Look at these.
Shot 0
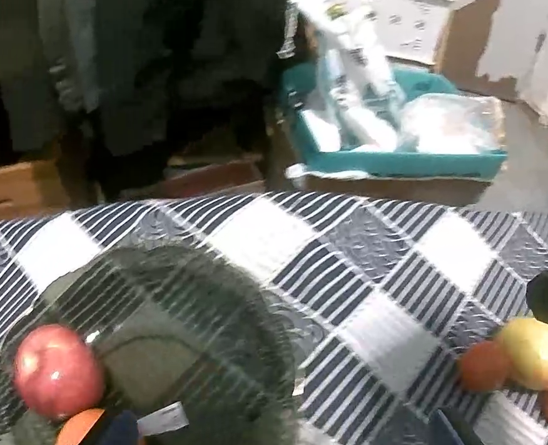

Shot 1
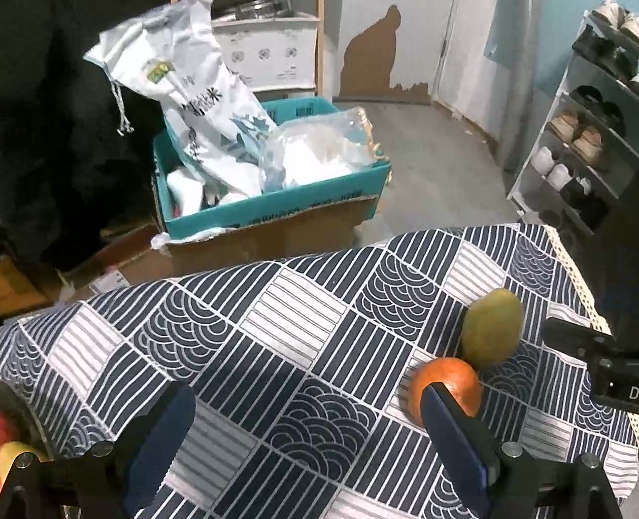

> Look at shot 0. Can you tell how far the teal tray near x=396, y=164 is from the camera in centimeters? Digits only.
53.3
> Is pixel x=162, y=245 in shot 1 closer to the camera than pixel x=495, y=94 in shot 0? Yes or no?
yes
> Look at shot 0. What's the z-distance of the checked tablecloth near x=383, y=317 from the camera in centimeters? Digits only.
31.4
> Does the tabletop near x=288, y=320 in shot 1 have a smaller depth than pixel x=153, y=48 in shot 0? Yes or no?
yes
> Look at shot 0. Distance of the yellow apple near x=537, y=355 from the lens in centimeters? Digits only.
25.1
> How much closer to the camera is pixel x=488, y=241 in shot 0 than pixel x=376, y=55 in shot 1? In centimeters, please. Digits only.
93.2
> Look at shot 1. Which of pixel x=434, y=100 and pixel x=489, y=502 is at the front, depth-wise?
pixel x=489, y=502
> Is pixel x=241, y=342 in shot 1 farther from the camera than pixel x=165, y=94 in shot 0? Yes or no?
no
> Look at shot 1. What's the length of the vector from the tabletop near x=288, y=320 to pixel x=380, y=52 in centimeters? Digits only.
156.4
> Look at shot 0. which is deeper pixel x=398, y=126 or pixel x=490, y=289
pixel x=398, y=126
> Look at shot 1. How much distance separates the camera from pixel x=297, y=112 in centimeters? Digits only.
59.9
